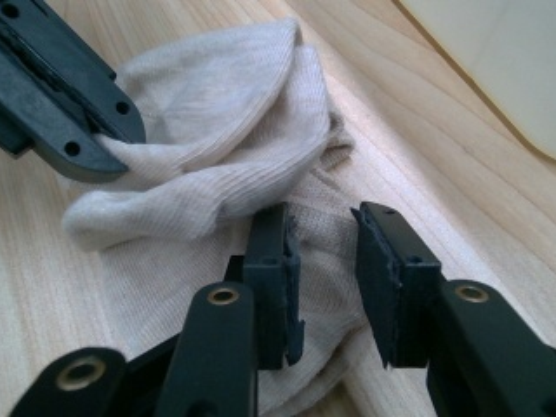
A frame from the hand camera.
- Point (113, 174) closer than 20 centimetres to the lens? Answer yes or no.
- yes
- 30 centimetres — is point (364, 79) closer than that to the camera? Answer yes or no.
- yes
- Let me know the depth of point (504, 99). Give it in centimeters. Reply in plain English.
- Point (504, 99) has a depth from the camera of 13.0 centimetres.
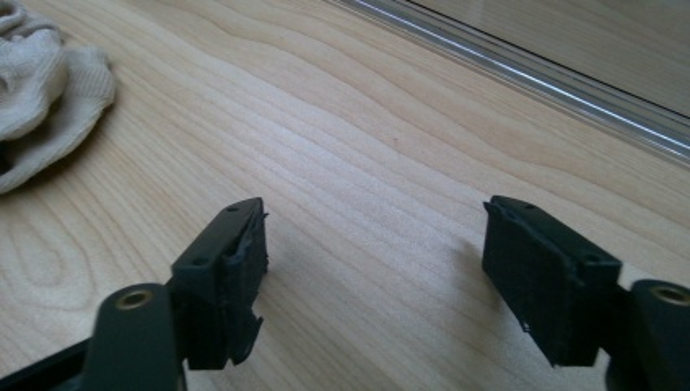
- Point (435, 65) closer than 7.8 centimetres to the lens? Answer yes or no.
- no
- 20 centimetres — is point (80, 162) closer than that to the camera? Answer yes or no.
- yes
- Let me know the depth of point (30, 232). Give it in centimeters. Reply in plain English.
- Point (30, 232) has a depth from the camera of 11.4 centimetres.
